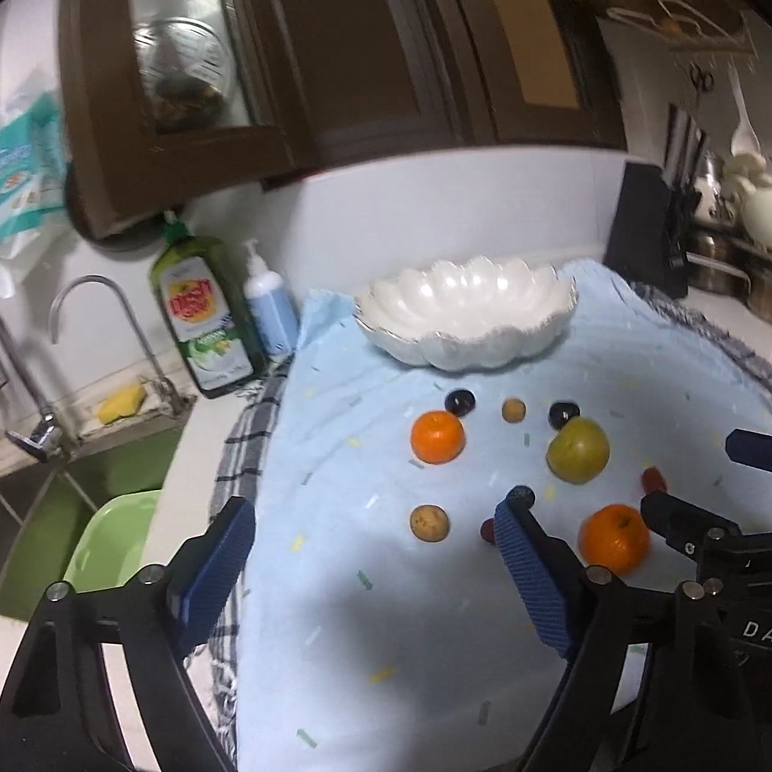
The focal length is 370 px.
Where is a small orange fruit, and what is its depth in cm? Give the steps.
Location: (438, 438)
Edges: (410, 437), (465, 437)
Size in pixels = 465 - 410 = 55 px
Physical size: about 4.5 cm
Depth = focal length * physical size / size in pixels = 370 * 4.5 / 55 = 30.3 cm
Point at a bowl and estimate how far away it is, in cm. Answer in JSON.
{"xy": [478, 315], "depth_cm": 50.0}
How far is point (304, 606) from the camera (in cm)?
21.1
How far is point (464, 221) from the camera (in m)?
0.527
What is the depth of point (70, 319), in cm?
47.9
